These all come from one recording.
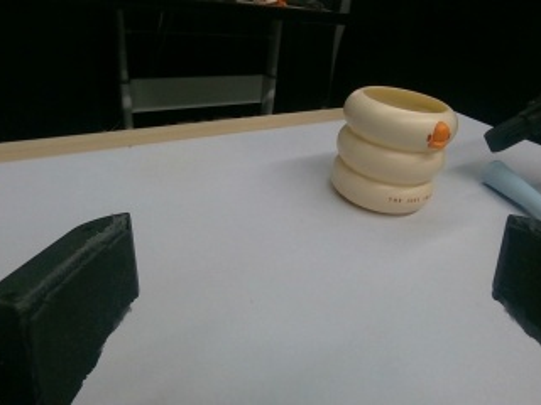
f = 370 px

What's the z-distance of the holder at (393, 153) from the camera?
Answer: 12.3 inches.
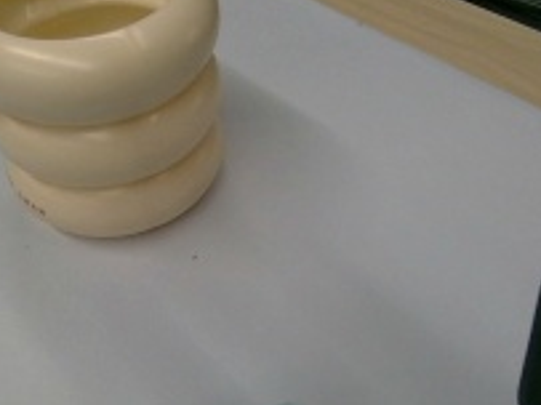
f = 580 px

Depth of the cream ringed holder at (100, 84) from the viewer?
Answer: 7.6 inches.
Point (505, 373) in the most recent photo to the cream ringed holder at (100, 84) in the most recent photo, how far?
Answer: 7.1 inches.
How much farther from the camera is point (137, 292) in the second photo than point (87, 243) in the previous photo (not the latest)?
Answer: 6.7 inches.
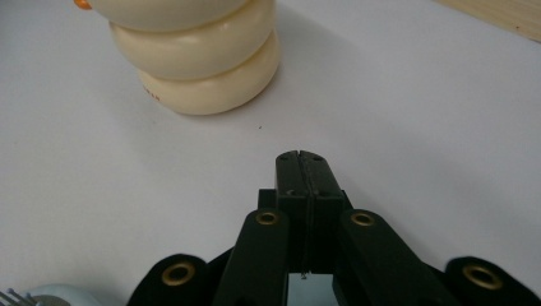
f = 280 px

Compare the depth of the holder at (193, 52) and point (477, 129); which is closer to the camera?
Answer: The holder at (193, 52).
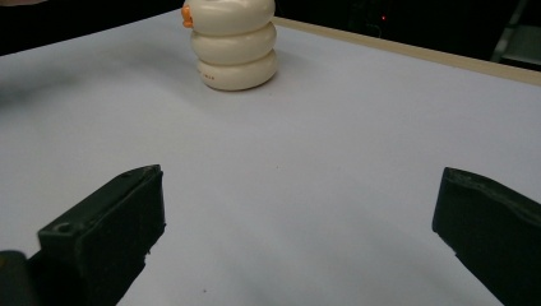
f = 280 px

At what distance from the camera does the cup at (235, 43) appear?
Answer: 11.6 inches.
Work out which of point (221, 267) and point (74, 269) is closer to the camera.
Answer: Point (74, 269).
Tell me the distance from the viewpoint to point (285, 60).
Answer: 15.7 inches.
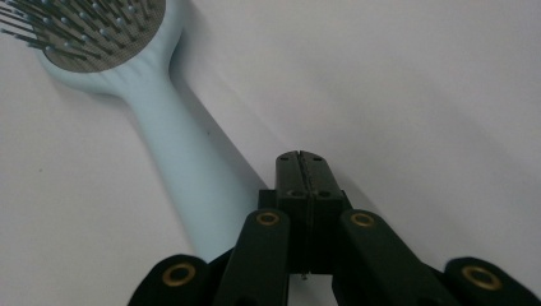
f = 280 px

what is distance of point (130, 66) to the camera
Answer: 4.6 inches.
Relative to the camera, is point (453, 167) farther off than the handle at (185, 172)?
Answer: Yep.
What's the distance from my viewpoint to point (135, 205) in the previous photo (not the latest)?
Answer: 2.8 inches.
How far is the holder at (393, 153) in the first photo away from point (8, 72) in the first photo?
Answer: 55.2 inches.
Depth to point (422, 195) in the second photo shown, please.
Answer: 11.2 inches.
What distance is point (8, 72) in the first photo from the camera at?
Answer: 48.9 inches.
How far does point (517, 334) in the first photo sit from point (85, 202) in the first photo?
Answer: 13.4 inches.
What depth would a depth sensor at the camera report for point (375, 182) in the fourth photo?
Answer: 8.4 inches.
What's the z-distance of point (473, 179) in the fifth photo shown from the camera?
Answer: 4.7 inches.
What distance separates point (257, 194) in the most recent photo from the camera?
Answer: 4.1 inches.
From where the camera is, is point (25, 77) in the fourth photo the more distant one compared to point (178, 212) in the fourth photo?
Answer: Yep.
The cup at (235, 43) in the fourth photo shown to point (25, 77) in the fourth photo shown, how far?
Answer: 13.9 inches.
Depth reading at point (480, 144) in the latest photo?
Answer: 4.9 inches.
